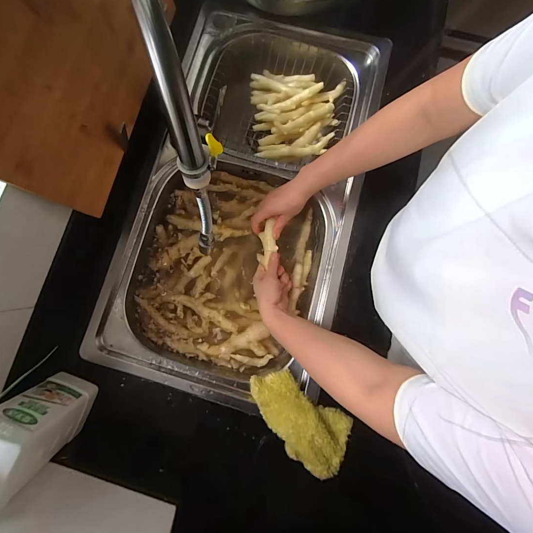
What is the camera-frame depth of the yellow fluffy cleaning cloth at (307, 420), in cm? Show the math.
Edge pixels: (250, 383), (345, 454)
Physical span across the view ≈ 19.2 cm
Apparent span = sqrt((345 - 250)^2 + (454 - 383)^2) = 119 px
Focal length ≈ 300 px
Depth = focal length * physical span / apparent span = 300 * 19.2 / 119 = 48.4 cm
